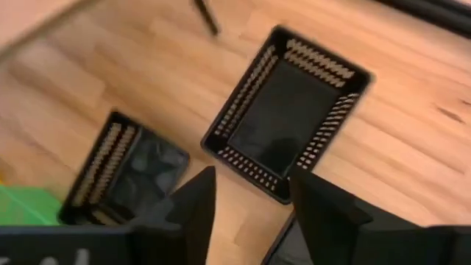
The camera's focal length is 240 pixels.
Which way in the image, up or down, should the robot move the black basket seen at (272, 132) to put it at the green basket seen at (30, 207)?
Answer: Down.
quick one: does the black basket seen at (272, 132) move right or left to get to the green basket seen at (30, 207)?
Answer: Left.
